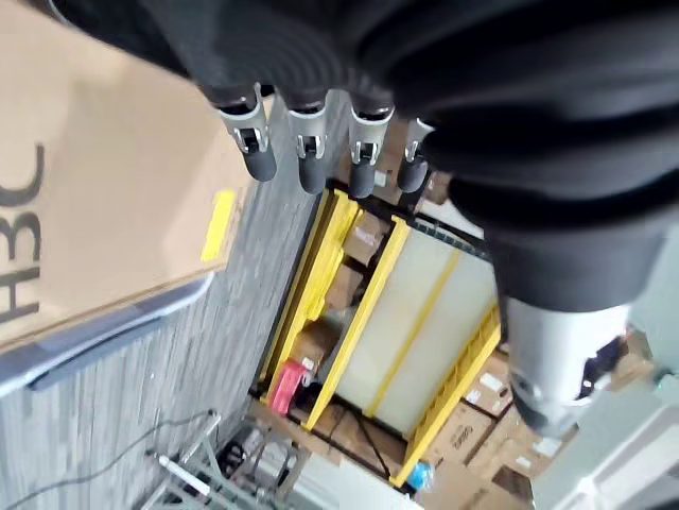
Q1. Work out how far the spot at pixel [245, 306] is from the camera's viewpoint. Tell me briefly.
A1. That's 1.666 metres.

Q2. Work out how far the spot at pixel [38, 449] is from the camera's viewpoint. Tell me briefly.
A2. That's 0.918 metres.

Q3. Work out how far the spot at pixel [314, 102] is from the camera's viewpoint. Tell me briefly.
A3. That's 0.138 metres.

